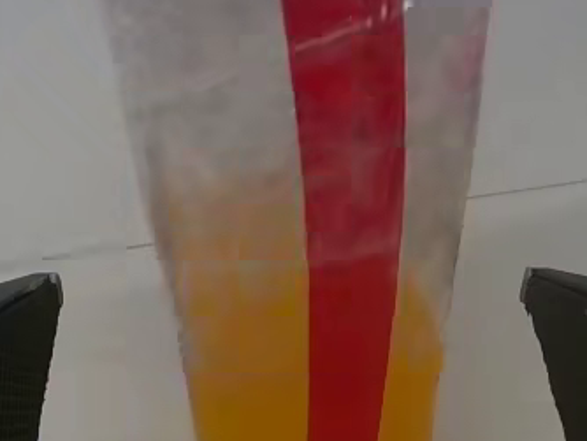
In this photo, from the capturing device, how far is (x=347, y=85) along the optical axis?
0.082m

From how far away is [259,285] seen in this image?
0.313ft

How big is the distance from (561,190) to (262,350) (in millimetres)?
150

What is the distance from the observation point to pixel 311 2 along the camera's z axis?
77 mm

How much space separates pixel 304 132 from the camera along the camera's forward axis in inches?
3.34

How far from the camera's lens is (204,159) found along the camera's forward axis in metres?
0.086

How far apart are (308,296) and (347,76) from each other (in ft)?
0.103

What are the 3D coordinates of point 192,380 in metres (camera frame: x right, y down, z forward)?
(-0.016, 0.026, 0.109)

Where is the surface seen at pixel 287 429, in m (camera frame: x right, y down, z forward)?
(-0.001, 0.034, 0.111)

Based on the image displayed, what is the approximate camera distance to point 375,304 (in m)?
0.101

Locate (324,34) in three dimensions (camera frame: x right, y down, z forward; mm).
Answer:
(3, -21, 79)

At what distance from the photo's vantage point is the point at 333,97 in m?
0.083

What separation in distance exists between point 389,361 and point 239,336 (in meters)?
0.024

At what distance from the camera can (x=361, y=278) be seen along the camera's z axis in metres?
0.097

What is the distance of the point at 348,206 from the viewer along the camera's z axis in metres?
0.090
